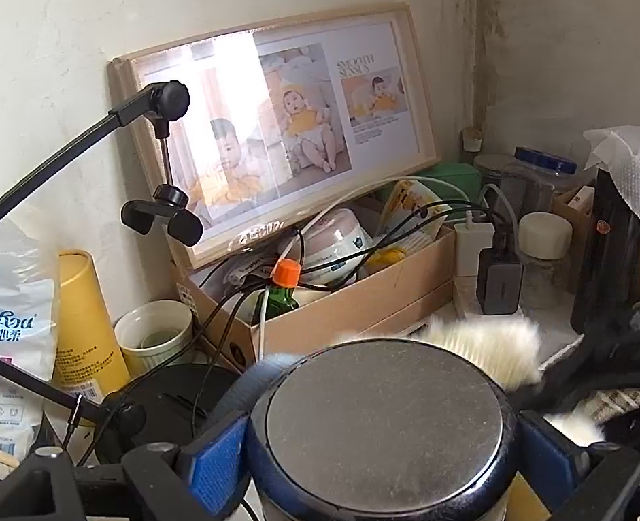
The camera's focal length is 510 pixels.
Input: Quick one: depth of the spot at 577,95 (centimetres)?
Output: 62.5 centimetres
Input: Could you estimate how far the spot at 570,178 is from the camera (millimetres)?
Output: 604 millimetres
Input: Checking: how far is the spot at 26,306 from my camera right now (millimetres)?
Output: 312 millimetres
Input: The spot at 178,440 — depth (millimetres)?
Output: 404 millimetres
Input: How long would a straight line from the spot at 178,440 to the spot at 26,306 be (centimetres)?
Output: 17.4 centimetres
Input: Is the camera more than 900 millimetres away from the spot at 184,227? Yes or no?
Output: no
